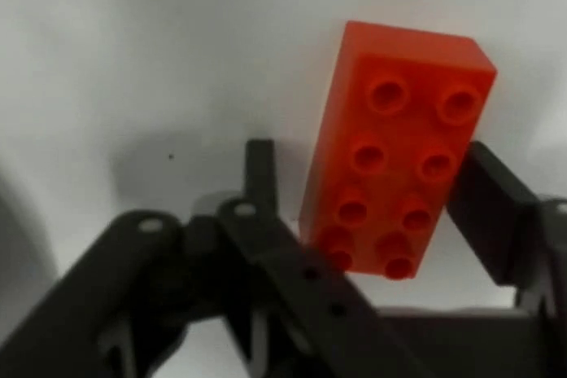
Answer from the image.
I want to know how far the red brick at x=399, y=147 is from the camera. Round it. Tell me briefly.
In this image, the depth of the red brick at x=399, y=147 is roughly 14 cm.
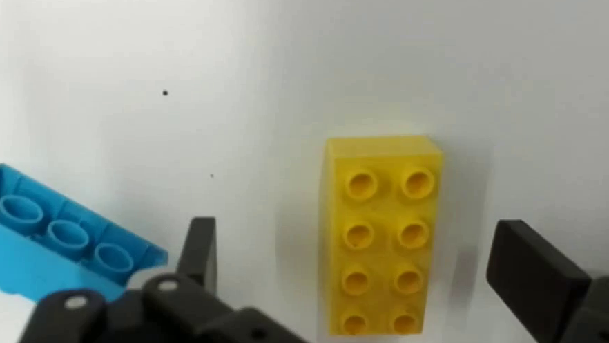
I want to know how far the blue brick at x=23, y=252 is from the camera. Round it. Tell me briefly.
In this image, the depth of the blue brick at x=23, y=252 is roughly 15 cm.
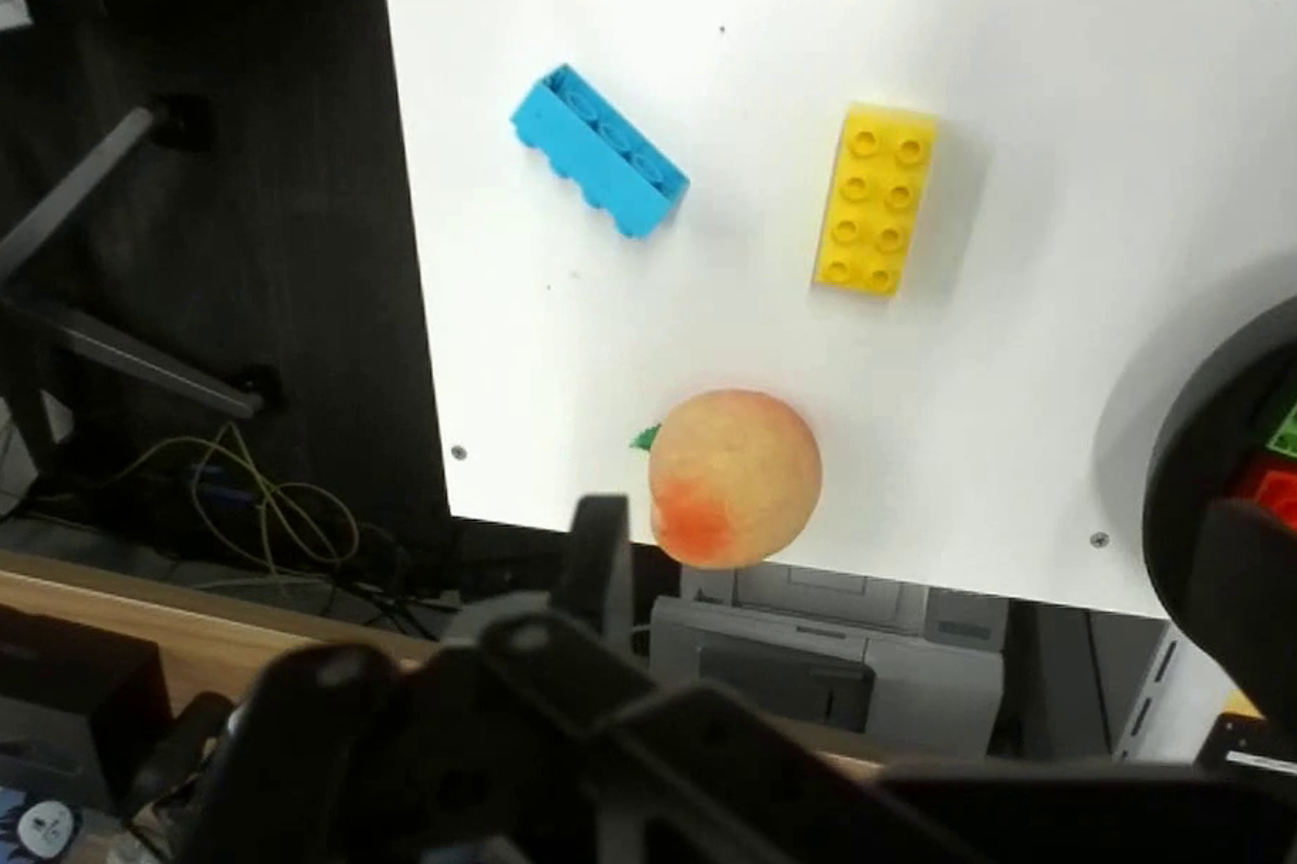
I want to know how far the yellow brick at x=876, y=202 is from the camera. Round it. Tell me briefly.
In this image, the depth of the yellow brick at x=876, y=202 is roughly 38 cm.
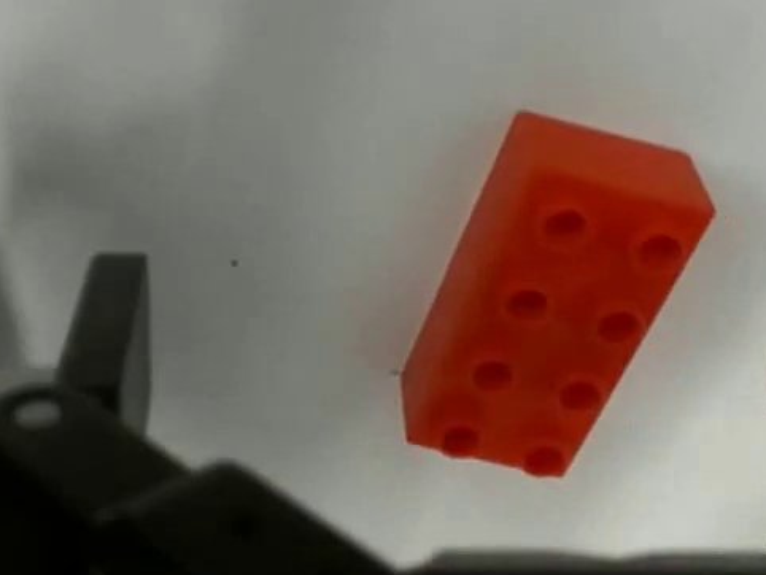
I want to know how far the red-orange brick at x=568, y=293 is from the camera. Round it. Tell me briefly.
In this image, the depth of the red-orange brick at x=568, y=293 is roughly 19 cm.
